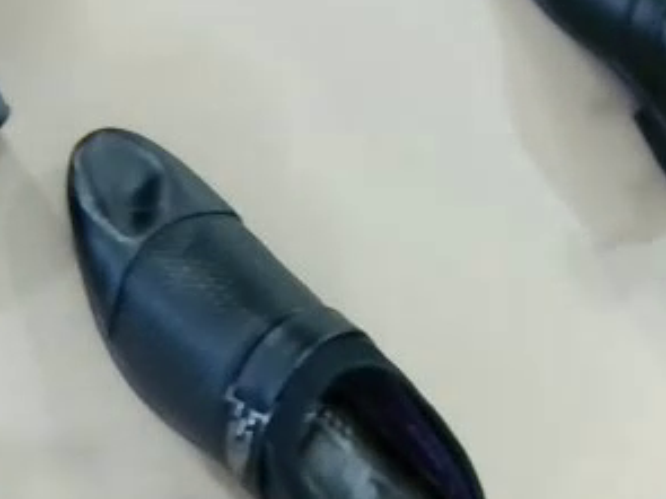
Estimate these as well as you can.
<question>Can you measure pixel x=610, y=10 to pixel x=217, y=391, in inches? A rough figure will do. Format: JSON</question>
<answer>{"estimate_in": 15}</answer>
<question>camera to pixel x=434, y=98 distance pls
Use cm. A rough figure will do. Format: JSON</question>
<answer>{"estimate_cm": 50}</answer>
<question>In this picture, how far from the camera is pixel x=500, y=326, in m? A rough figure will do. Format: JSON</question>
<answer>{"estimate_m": 0.48}</answer>
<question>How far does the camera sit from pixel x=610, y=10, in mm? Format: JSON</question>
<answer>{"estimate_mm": 520}</answer>
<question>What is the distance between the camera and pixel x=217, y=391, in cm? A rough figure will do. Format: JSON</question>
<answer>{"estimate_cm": 34}</answer>
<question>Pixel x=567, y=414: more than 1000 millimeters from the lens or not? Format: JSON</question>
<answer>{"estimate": false}</answer>
